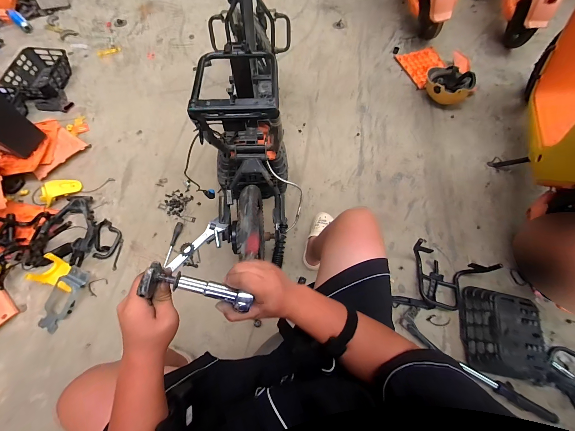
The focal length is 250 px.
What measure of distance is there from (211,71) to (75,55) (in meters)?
0.908

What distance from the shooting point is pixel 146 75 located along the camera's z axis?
1.566m

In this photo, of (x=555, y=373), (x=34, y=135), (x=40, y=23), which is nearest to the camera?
(x=555, y=373)

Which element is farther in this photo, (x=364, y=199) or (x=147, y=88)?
(x=147, y=88)

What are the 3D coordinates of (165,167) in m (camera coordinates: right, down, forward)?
(-0.631, -0.249, 1.297)

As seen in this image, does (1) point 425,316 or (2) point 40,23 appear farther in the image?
(2) point 40,23

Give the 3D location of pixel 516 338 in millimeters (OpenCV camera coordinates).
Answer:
(868, 466, 954)

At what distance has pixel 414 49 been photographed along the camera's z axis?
165.6 centimetres

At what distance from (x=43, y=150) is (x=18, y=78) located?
1.947 ft

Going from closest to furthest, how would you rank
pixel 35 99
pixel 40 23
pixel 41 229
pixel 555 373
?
pixel 555 373
pixel 41 229
pixel 35 99
pixel 40 23

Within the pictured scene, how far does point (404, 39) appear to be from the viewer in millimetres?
1717

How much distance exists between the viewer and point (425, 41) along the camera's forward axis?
5.433 ft

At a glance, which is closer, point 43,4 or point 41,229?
point 41,229

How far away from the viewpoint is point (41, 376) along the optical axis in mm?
883

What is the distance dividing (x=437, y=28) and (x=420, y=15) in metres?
0.161

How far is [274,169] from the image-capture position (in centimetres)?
108.3

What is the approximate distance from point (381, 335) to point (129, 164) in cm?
138.9

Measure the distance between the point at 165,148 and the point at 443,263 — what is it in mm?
1486

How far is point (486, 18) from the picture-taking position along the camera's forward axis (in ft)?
5.959

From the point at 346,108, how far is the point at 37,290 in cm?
173.3

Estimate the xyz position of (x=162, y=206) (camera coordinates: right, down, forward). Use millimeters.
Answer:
(-601, -45, 1204)

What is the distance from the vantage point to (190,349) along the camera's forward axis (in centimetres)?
95.8

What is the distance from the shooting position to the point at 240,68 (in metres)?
0.763
